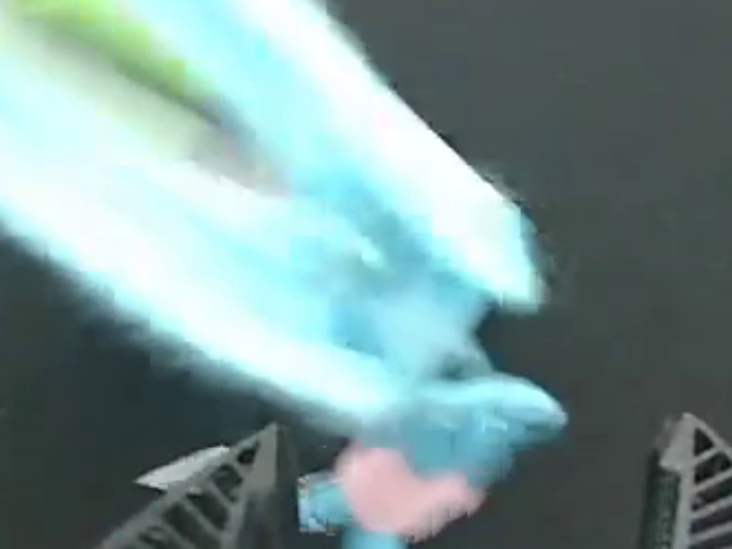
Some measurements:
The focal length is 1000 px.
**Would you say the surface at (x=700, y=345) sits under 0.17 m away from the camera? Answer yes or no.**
No

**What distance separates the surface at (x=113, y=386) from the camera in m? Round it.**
0.24

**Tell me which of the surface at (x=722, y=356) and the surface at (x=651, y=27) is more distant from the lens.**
surface at (x=651, y=27)

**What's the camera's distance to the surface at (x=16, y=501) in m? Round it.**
0.22

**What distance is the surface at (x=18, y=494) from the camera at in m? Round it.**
0.22

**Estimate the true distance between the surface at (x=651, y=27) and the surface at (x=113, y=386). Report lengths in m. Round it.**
0.23

